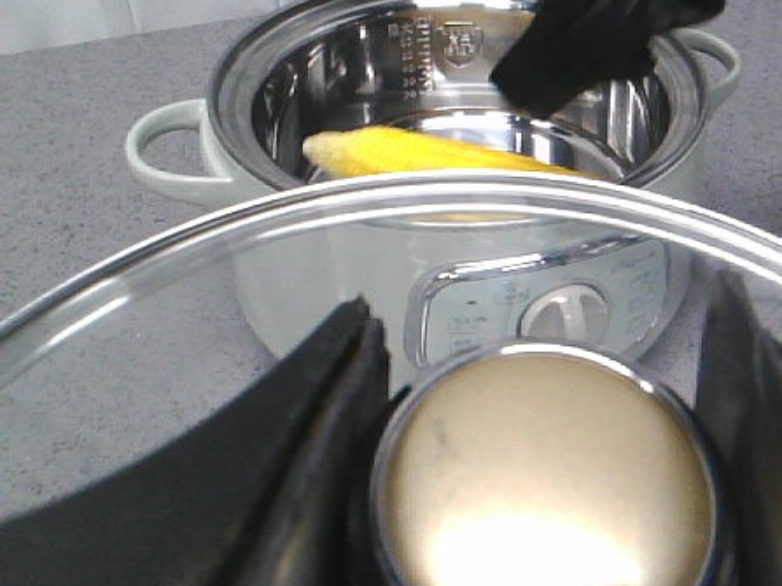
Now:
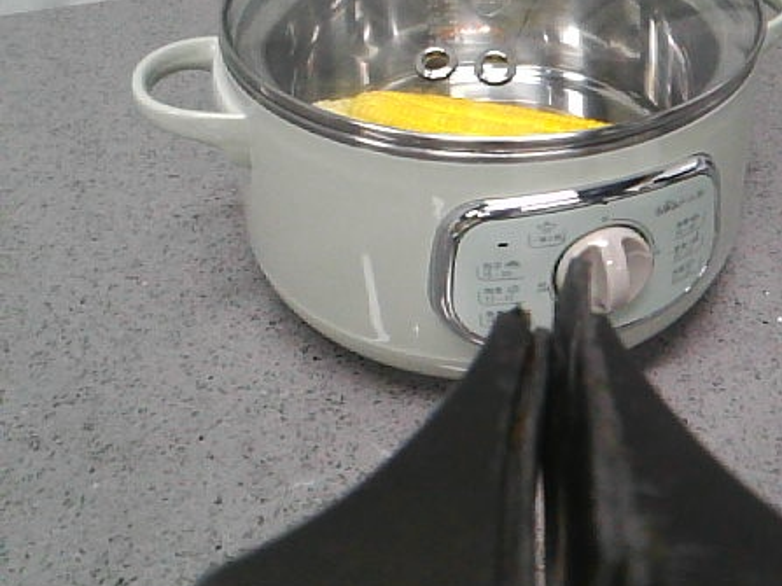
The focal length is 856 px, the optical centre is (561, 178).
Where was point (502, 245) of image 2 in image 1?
[471, 303]
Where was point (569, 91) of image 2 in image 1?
[537, 138]
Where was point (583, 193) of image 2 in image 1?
[545, 256]
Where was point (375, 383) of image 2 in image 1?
hidden
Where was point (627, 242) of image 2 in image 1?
[584, 298]
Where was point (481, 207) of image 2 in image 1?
[453, 269]
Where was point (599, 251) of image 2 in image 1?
[558, 306]
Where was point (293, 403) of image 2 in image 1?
hidden
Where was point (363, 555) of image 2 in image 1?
on the gripper
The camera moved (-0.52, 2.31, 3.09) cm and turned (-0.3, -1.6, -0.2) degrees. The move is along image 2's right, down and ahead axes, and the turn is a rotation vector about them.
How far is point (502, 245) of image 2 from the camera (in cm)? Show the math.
Match in image 1: (471, 303)
Lens distortion: small
Without the rotation = (471, 303) rotated by (0.3, 1.6, 0.2) degrees = (495, 298)
Parallax in y = 298 - 245 = 53 px
Pixels from centre = 298 - 178 = 120 px
Depth = (focal length · move down - pixels from centre · move ahead) / parallax = (856 · 2.31 - 120 · 3.09) / 53 = (1977.36 - 370.8) / 53 = 1606.56 / 53 = 30.3 cm
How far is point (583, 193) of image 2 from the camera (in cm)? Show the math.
Match in image 1: (545, 256)
Lens distortion: small
Without the rotation = (545, 256) rotated by (0.3, 1.6, 0.2) degrees = (569, 251)
Parallax in y = 251 - 193 = 58 px
Pixels from centre = 251 - 178 = 73 px
Depth = (focal length · move down - pixels from centre · move ahead) / parallax = (856 · 2.31 - 73 · 3.09) / 58 = (1977.36 - 225.57) / 58 = 1751.79 / 58 = 30.2 cm
